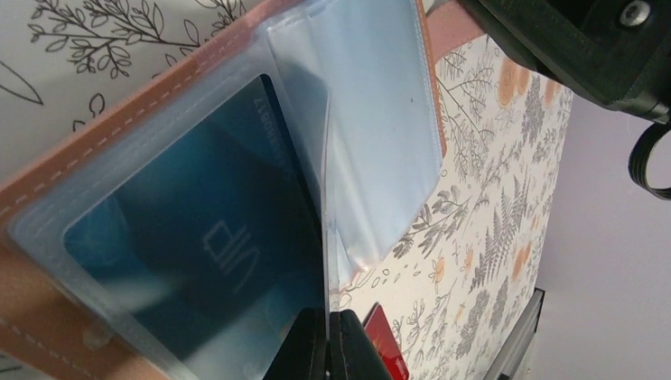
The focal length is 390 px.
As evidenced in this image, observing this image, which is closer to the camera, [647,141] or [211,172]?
[211,172]

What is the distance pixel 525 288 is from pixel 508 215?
0.218 meters

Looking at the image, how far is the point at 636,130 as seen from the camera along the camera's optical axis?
20.72 inches

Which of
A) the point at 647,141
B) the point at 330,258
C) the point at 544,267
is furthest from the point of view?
the point at 544,267

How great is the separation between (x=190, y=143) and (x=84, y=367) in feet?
0.154

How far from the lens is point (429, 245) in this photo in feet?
0.722

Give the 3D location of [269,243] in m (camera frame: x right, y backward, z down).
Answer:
(-0.017, -0.101, 0.014)

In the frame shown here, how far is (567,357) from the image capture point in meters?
0.663

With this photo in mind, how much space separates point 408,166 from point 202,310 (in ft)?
0.313

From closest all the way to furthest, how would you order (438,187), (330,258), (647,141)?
1. (330,258)
2. (647,141)
3. (438,187)

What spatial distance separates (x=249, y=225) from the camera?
0.094m

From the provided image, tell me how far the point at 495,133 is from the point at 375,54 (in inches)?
6.96

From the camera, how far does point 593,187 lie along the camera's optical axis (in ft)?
1.880

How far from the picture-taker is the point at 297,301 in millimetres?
116

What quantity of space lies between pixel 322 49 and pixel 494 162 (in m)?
0.217

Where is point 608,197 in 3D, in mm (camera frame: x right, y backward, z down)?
(387, -565, 10)

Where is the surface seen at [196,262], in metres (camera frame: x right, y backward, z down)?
(-0.030, -0.082, 0.015)

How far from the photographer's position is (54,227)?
0.060 m

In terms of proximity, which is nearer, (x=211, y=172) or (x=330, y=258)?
(x=211, y=172)

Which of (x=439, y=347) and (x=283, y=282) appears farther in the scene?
(x=439, y=347)

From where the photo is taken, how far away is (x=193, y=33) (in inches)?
3.32

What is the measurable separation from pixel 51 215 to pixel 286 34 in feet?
0.216

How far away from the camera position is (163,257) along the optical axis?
0.248 feet
